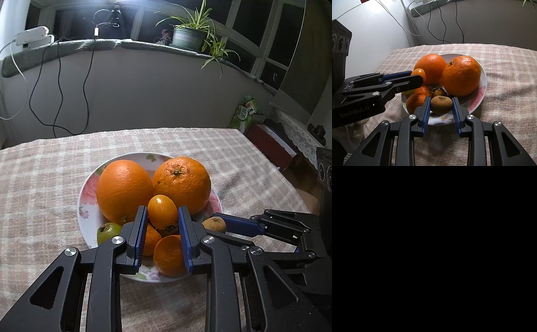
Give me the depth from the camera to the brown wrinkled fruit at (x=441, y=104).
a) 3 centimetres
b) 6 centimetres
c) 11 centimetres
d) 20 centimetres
c) 11 centimetres
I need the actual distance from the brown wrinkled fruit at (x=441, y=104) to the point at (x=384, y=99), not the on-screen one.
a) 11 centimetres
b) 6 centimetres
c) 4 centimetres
b) 6 centimetres
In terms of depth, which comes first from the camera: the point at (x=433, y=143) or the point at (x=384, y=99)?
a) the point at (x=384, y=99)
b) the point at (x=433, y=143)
a) the point at (x=384, y=99)
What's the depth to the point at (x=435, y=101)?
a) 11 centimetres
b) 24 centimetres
a) 11 centimetres
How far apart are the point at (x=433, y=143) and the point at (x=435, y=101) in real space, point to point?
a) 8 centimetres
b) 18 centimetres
a) 8 centimetres
